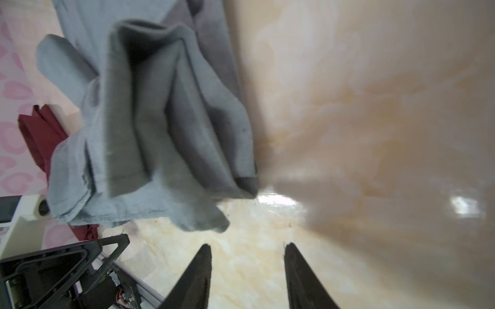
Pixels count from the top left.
The side-to-side move that centers the gripper on the grey cloth at pixel (158, 156) is 41mm left.
In the tool frame, the up-or-down offset from the tool line to the grey cloth at pixel (158, 156) is 49mm up.
The estimated depth of the grey cloth at pixel (158, 156) from the camera is 84mm.
